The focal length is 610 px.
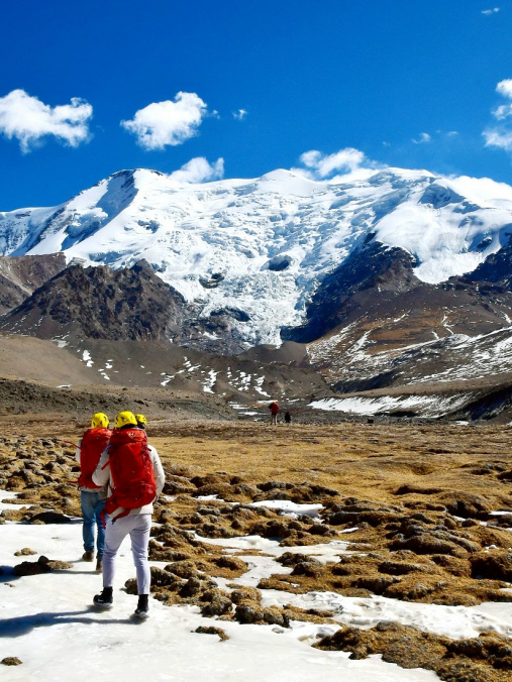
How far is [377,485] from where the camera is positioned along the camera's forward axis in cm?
2553

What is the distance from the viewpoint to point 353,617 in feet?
31.4

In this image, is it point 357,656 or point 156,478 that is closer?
point 357,656

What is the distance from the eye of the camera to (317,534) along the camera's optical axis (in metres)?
16.1

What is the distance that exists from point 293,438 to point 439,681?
1929 inches

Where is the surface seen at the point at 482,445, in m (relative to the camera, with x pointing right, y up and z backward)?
(17.24, -8.00, -46.23)

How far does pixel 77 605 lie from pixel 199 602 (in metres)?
1.91

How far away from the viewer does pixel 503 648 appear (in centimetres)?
800

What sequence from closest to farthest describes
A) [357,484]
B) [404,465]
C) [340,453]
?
[357,484]
[404,465]
[340,453]

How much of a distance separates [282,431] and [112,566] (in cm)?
5751

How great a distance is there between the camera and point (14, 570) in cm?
1061

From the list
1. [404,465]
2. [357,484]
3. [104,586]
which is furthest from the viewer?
[404,465]

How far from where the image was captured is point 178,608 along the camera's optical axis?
960 centimetres

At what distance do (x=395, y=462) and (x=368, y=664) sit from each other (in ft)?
86.4

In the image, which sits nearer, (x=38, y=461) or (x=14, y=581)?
(x=14, y=581)

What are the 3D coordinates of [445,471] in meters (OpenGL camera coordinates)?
(9.46, -6.54, -30.23)

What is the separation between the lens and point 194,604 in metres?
9.81

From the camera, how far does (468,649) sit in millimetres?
8109

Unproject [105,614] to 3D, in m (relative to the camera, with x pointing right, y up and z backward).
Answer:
(-2.27, -4.14, -9.12)

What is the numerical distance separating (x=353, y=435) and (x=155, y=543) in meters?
49.4

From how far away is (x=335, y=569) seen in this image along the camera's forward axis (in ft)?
39.6

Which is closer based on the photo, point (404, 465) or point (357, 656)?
point (357, 656)

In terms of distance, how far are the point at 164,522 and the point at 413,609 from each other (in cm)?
812
